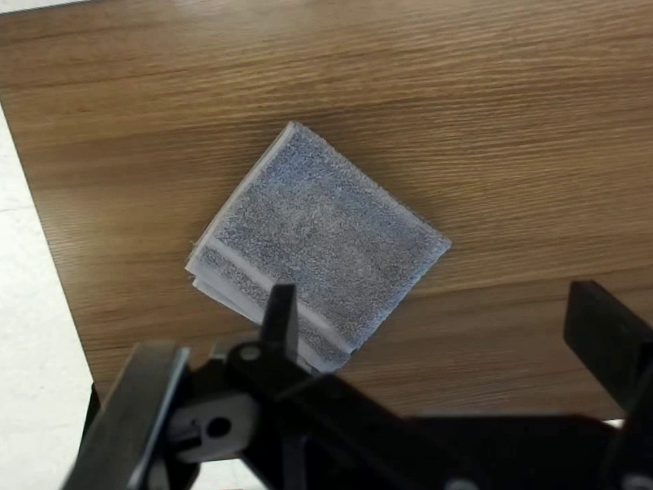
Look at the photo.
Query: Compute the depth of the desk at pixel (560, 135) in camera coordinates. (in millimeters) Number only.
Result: 413
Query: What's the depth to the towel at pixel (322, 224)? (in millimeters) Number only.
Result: 431
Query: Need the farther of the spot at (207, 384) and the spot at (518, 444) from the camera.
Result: spot at (207, 384)
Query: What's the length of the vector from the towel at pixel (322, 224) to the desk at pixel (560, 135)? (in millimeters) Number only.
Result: 216
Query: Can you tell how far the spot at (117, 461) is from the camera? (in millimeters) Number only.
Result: 83
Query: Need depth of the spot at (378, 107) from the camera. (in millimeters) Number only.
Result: 415
